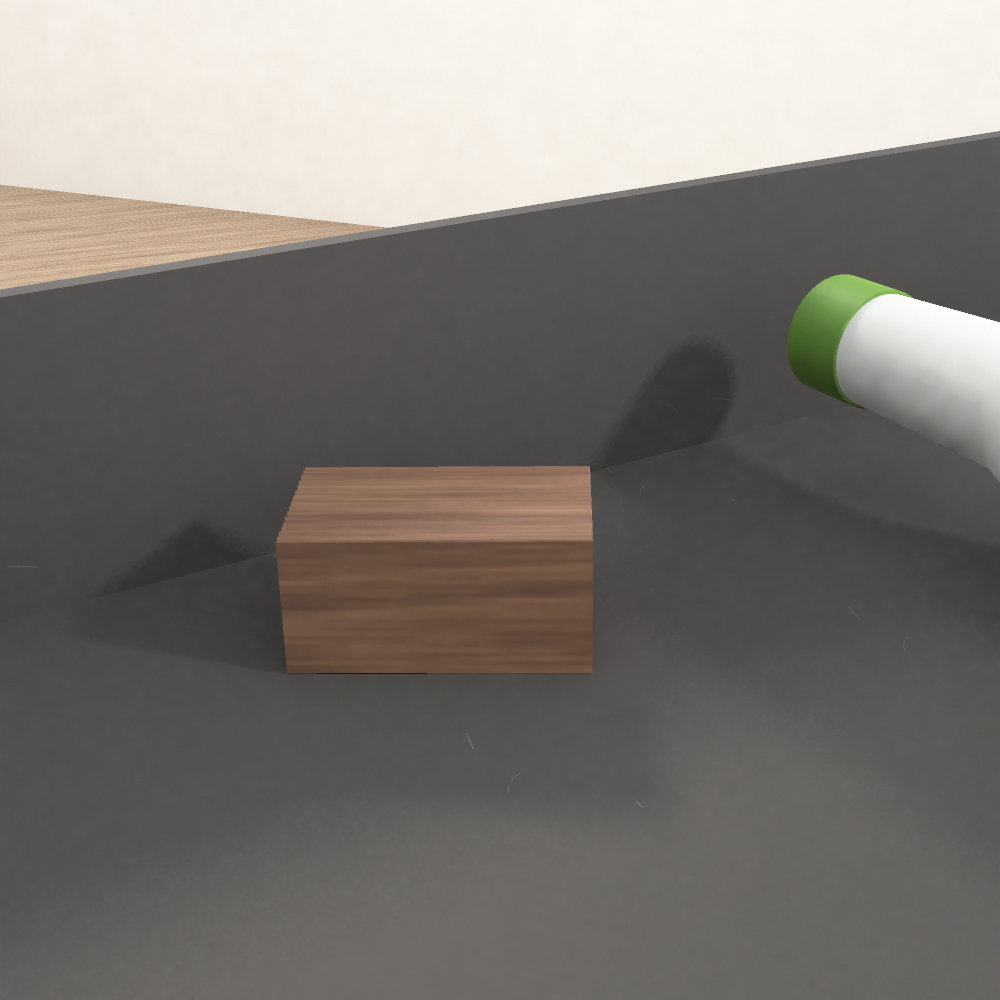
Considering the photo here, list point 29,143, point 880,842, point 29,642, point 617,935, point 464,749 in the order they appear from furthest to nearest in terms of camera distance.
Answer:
1. point 29,143
2. point 29,642
3. point 464,749
4. point 880,842
5. point 617,935

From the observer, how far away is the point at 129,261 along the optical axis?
10.557 ft

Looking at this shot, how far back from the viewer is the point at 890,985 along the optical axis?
230 mm

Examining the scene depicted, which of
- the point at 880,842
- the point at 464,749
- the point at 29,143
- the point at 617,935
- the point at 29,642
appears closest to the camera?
the point at 617,935

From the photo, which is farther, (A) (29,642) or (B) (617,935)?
(A) (29,642)

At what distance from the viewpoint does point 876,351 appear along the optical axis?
1.180 feet

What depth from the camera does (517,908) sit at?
0.812ft

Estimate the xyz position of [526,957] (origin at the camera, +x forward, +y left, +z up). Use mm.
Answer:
(237, -4, -70)

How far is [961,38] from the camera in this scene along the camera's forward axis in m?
2.732

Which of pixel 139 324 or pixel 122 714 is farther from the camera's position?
pixel 139 324

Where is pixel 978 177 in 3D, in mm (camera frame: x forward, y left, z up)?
(445, -138, 93)

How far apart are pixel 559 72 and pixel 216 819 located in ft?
9.793

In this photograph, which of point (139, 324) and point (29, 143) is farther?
point (29, 143)

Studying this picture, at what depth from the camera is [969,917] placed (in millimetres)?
243

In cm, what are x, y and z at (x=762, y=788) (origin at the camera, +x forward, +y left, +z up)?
(27.6, -4.7, -5.2)

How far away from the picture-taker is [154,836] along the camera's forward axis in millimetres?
267

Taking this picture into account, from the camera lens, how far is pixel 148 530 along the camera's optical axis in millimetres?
350

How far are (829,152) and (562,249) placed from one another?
8.771 feet

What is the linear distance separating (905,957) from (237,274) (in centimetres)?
19.8

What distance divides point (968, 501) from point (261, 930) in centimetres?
22.1

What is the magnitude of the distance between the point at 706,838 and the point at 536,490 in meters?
0.089

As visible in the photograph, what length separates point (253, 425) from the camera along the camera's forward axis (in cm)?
35.4

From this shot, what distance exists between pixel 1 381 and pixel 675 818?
16.5 cm
